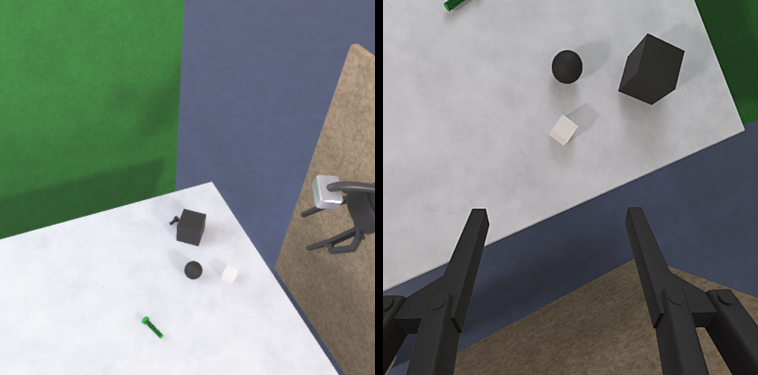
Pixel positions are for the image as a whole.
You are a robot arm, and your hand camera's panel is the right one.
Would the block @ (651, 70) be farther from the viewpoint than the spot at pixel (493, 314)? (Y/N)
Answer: N
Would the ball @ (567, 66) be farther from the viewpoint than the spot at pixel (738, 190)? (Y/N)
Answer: N
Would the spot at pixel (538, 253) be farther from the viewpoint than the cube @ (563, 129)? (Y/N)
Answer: Y
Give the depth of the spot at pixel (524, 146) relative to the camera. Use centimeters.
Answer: 34.7 centimeters
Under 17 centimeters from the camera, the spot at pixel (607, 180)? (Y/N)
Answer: N
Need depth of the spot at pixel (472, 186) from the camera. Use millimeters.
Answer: 328 millimeters
